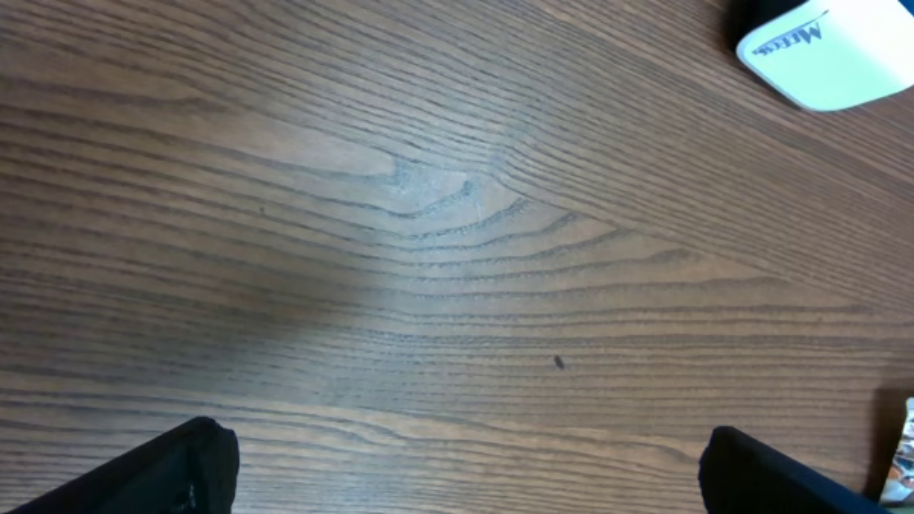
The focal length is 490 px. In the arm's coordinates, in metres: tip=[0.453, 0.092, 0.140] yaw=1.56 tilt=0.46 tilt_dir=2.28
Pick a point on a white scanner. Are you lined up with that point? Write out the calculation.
White scanner: at (840, 52)
Spot straight below the gripper: (351, 296)
Gap right in the image ~ 0.238 m
Gap up in the image ~ 0.123 m
Image right, in the arm's axes = (cos(yaw), sin(yaw)) = (cos(1.56), sin(1.56)) = (0.011, 1.000)
Image up, in the arm's axes = (-sin(yaw), cos(yaw)) = (-1.000, 0.011)
Move = gap right * image right + gap up * image up = 0.238 * (0.011, 1.000) + 0.123 * (-1.000, 0.011) = (-0.120, 0.239) m
Target = tip + move = (0.453, 0.092) + (-0.120, 0.239) = (0.333, 0.331) m
Length of the move = sqrt((-0.120)**2 + 0.239**2) = 0.267 m
Lined up (within 0.02 m)? 0.267 >= 0.02, so no
